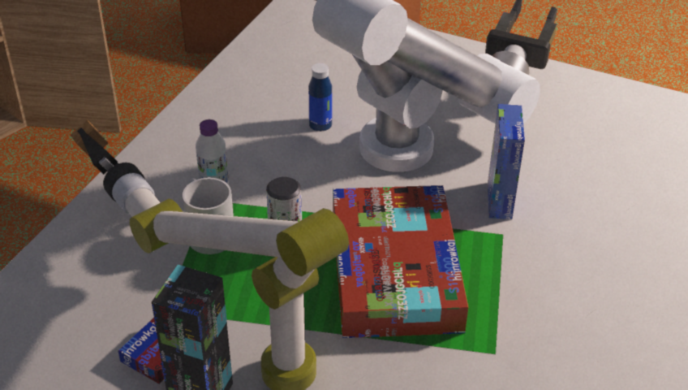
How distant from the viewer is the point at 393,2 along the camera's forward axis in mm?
1542

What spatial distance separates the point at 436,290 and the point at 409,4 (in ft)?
5.25

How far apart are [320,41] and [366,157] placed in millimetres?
401

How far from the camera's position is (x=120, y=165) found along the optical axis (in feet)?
5.20

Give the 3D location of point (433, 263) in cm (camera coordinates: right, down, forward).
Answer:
(13.6, 10.4, 155.0)

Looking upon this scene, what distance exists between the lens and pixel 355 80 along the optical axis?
2.01 m

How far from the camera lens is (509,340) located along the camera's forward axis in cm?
151.1

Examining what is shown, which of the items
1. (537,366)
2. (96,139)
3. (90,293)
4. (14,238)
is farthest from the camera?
(14,238)

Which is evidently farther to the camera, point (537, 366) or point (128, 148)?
point (128, 148)

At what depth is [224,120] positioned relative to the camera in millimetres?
1908

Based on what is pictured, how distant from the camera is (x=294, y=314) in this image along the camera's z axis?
135.1 centimetres

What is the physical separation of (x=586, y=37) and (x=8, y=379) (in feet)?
7.64

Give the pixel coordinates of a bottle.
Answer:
[320, 98]

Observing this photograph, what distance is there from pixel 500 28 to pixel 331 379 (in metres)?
0.79

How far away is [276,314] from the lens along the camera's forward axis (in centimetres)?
135.1

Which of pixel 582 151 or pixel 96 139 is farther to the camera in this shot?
pixel 582 151

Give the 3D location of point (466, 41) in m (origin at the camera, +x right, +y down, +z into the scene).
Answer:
(0.254, -0.316, 2.117)

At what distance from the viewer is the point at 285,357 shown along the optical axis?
140.3 centimetres
